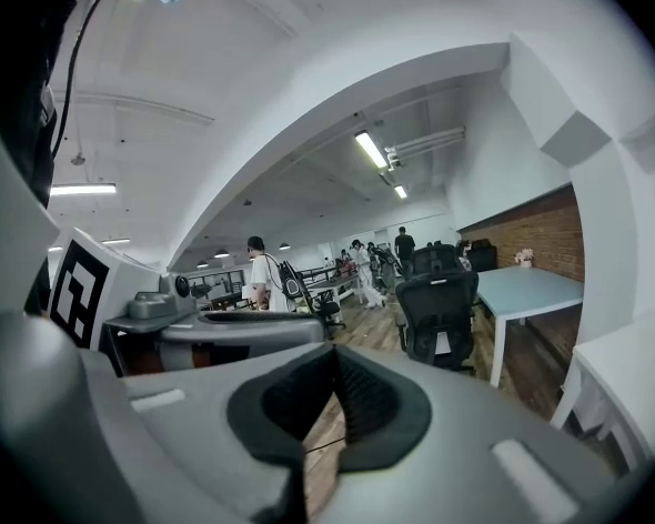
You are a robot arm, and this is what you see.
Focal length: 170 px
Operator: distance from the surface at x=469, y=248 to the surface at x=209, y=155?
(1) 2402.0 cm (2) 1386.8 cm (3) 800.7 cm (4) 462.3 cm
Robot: (4)
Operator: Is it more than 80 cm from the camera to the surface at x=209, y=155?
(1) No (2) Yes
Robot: (2)
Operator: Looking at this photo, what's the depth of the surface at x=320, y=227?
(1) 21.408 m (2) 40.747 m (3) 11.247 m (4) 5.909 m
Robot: (4)
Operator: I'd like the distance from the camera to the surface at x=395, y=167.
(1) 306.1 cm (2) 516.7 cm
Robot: (1)
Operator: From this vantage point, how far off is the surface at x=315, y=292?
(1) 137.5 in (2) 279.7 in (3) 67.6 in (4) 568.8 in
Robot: (1)
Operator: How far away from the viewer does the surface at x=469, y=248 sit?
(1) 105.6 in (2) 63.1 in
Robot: (1)
